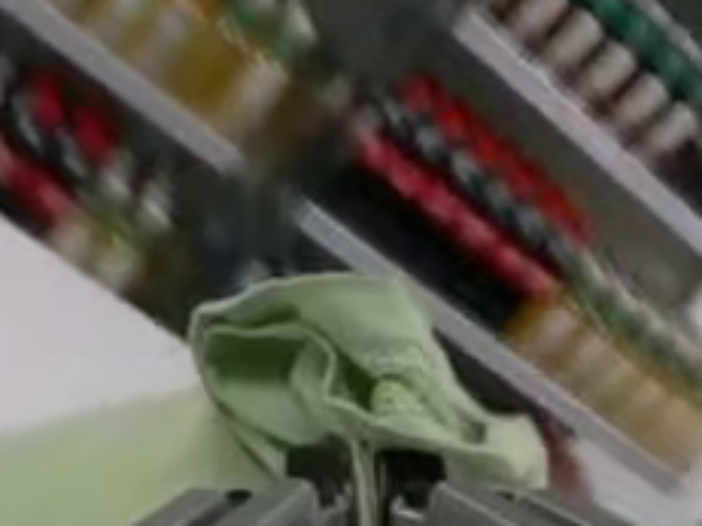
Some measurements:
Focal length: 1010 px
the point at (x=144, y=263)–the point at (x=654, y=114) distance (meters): 0.81
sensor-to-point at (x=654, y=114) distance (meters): 1.56
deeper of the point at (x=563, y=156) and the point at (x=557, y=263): point at (x=563, y=156)
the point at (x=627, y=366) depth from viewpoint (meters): 1.67
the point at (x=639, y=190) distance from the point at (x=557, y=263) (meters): 0.17
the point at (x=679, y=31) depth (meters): 1.52
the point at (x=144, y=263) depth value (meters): 1.45
